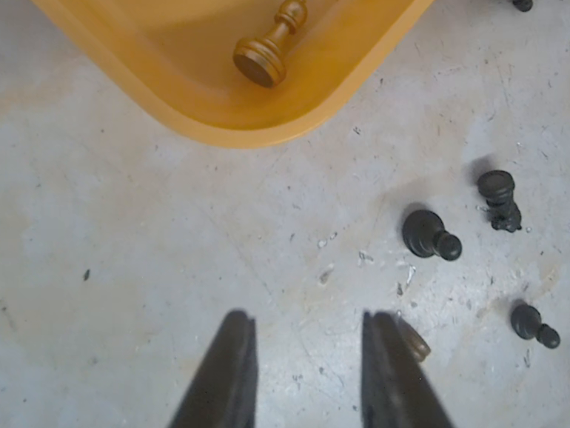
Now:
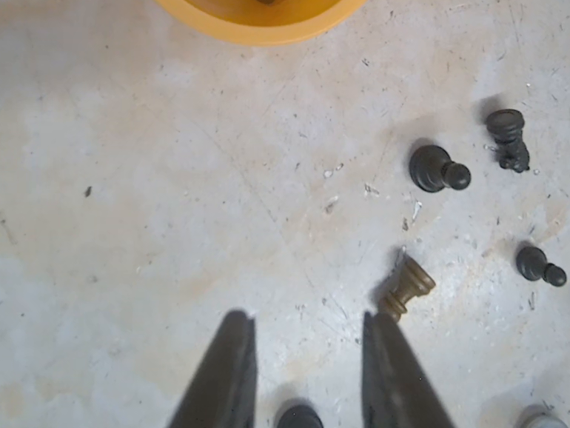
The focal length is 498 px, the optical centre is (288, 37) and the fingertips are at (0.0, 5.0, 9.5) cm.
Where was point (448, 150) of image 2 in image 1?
[440, 215]
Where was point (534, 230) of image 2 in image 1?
[528, 288]
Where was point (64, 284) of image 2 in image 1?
[65, 368]
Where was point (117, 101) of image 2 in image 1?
[113, 184]
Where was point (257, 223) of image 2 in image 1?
[254, 296]
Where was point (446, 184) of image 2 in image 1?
[438, 252]
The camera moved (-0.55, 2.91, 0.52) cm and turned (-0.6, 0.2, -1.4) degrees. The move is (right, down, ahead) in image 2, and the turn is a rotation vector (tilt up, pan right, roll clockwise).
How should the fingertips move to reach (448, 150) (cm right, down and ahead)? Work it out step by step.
Same point in image 1: (440, 215)
Lens distortion: small, but non-square pixels can throw off triangulation
Depth ≈ 24.2 cm
Right of the camera ≈ 7.7 cm
Down from the camera ≈ 5.1 cm
Offset = (right, down, depth) − fingertips = (7.7, 5.1, 24.2) − (0.0, 5.0, 9.5) = (7.7, 0.1, 14.7) cm
Between the fingers? no
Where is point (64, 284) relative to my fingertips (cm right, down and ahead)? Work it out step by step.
Same point in image 1: (65, 368)
Lens distortion: small, but non-square pixels can throw off triangulation
Depth ≈ 19.7 cm
Right of the camera ≈ -8.9 cm
Down from the camera ≈ 9.1 cm
Offset = (right, down, depth) − fingertips = (-8.9, 9.1, 19.7) − (0.0, 5.0, 9.5) = (-8.9, 4.1, 10.2) cm
Between the fingers? no
